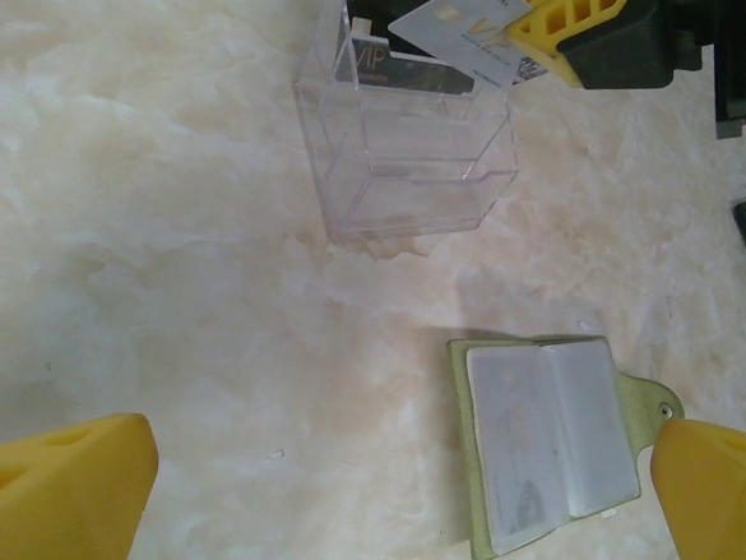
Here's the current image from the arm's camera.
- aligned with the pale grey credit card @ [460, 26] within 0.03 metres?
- No.
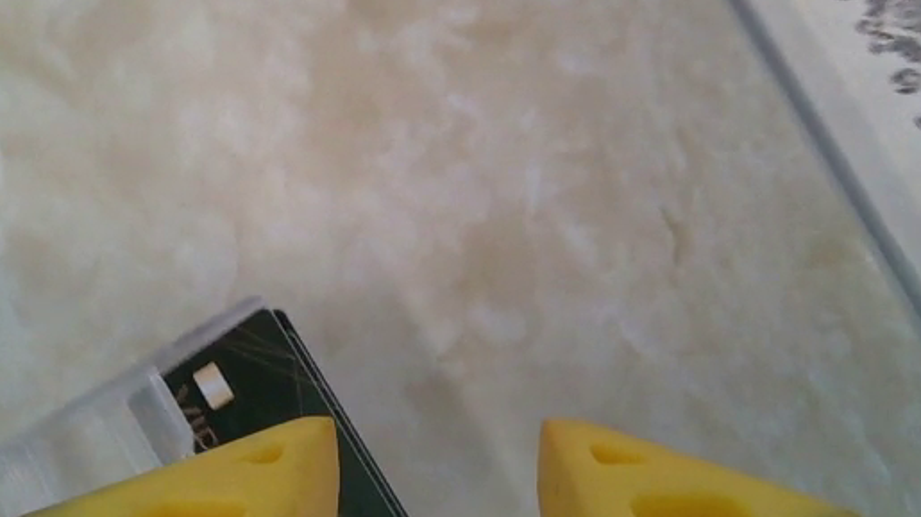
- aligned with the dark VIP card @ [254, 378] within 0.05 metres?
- No.
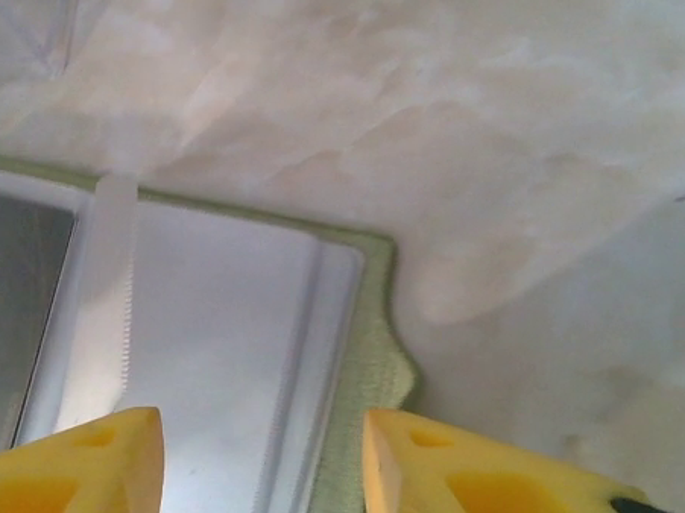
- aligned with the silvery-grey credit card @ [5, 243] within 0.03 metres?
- No.
